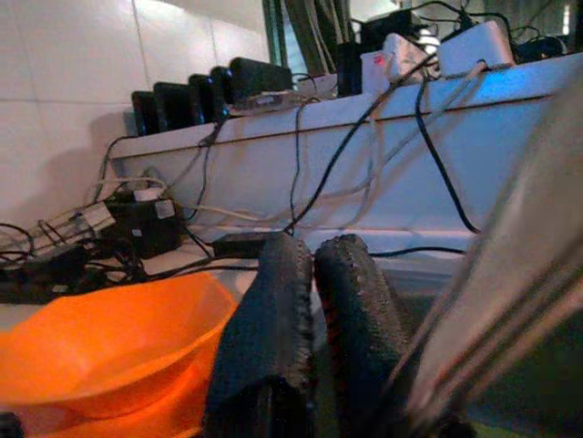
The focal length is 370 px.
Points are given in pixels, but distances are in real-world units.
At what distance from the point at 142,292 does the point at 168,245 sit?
0.354 meters

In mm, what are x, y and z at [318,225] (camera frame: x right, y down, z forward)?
(45, 16, 604)

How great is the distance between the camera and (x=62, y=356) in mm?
329

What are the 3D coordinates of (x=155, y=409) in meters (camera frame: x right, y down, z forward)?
(-0.103, 0.146, 0.274)

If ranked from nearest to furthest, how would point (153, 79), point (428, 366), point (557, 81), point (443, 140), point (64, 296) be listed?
point (428, 366), point (557, 81), point (443, 140), point (64, 296), point (153, 79)

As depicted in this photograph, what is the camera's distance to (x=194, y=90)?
75.2 centimetres

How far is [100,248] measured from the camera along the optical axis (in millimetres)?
671

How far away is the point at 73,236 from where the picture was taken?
0.773 meters

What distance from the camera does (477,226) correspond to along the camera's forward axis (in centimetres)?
47.1

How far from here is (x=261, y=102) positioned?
545 mm

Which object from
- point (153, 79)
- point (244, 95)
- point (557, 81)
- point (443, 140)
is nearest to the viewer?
point (557, 81)

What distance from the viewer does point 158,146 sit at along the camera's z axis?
78.4 centimetres

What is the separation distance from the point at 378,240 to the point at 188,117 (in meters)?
0.519

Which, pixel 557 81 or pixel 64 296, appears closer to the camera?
pixel 557 81

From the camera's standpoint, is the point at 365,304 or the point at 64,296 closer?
the point at 365,304

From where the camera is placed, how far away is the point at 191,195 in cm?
76.3

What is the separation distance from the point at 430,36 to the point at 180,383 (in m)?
0.555

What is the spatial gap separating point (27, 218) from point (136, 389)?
2.178ft

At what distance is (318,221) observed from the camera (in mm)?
601

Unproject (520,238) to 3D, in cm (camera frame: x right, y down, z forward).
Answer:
(3.1, 0.3, 4.9)

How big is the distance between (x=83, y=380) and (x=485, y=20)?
1.811ft

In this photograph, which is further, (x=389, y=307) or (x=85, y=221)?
(x=85, y=221)

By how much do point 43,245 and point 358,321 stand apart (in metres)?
0.858
